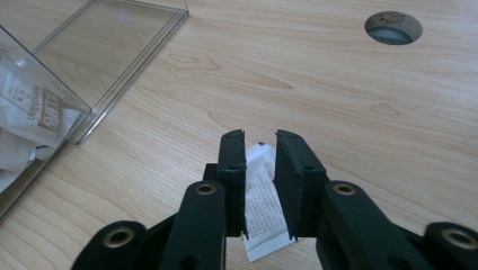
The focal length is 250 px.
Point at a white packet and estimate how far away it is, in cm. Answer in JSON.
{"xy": [17, 147], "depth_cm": 17.7}
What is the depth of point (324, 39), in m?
0.233
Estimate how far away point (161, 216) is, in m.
0.170
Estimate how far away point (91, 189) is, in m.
0.187
